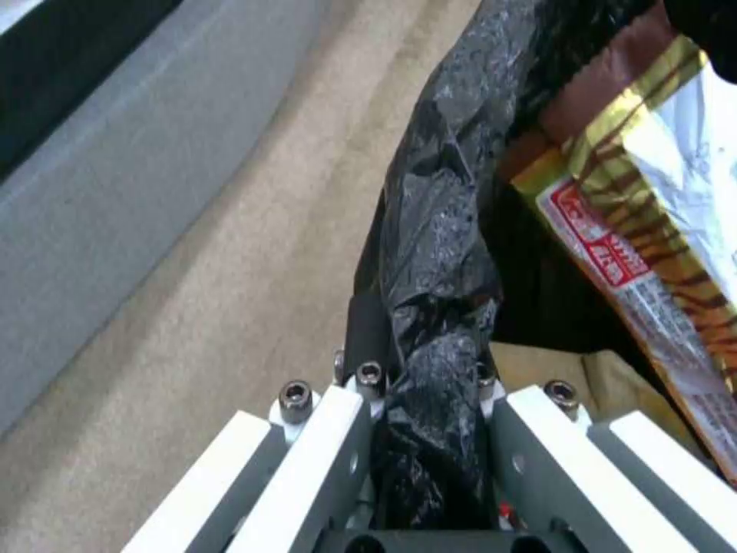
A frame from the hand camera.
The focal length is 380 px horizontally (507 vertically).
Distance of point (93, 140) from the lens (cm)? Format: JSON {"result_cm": 34.5}
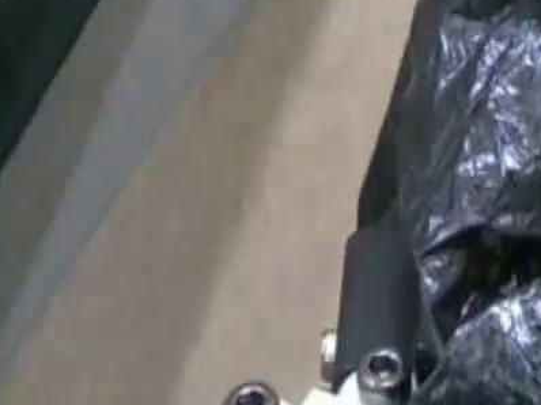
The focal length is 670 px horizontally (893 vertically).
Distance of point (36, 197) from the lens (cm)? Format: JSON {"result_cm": 54.9}
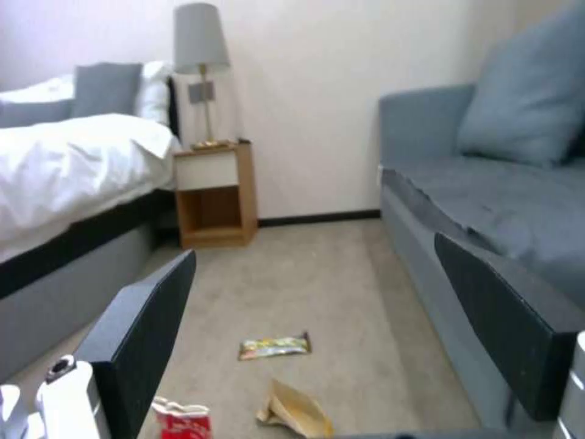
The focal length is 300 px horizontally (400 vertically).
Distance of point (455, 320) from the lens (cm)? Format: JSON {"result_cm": 63.2}
